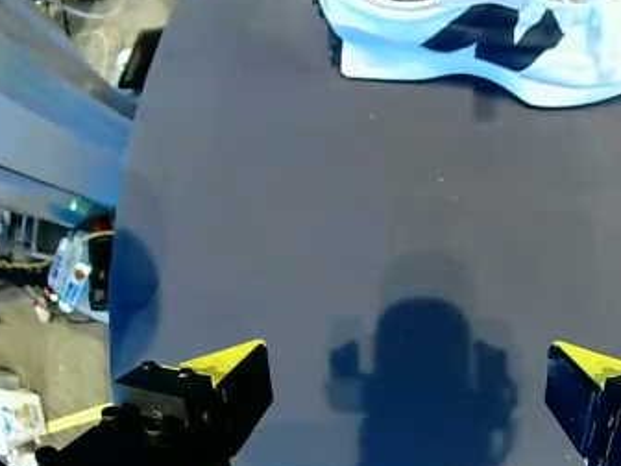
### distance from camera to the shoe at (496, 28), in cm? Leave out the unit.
20.9

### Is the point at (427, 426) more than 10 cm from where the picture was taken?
yep

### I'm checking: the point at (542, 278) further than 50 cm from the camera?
nope

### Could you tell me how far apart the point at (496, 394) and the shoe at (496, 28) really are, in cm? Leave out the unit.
25.9

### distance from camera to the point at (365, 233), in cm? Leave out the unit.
28.6

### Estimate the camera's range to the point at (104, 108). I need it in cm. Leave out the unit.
63.2

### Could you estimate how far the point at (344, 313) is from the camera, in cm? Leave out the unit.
28.3

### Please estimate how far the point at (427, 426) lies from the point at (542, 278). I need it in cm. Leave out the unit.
13.9

